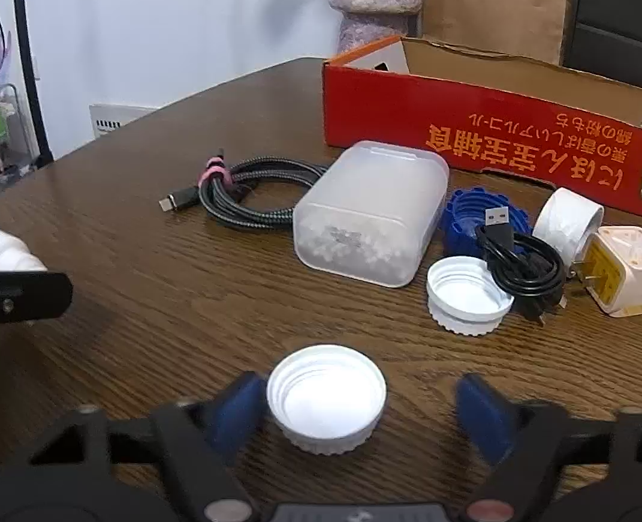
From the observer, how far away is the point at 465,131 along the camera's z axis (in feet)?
0.999

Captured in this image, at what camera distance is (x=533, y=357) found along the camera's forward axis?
0.175 metres

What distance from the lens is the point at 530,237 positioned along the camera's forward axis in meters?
0.201

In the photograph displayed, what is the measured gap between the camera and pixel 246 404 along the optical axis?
4.54 inches

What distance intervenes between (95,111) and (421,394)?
1.282 m

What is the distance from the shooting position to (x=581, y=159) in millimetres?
277

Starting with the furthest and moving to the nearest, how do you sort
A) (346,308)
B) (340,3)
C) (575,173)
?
(340,3), (575,173), (346,308)

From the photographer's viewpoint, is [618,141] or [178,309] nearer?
[178,309]

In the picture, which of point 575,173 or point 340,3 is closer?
point 575,173

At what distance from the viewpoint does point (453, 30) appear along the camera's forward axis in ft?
1.781

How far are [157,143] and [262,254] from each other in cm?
21.9

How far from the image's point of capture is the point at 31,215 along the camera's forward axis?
11.46 inches

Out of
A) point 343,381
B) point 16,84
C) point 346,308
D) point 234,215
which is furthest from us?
point 16,84

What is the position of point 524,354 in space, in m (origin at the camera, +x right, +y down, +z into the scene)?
(0.088, 0.041, 0.176)

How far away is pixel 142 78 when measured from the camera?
974mm

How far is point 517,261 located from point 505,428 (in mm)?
111

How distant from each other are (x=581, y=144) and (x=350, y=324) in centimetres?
21.7

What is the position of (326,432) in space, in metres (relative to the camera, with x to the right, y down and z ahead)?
(0.001, 0.055, 0.135)

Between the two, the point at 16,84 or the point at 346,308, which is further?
the point at 16,84

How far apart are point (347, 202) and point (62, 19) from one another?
4.335 feet

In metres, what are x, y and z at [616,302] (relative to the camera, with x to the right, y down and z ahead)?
(0.145, 0.020, 0.185)

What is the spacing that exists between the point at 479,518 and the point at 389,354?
0.422 ft

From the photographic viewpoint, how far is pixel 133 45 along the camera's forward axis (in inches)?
36.72
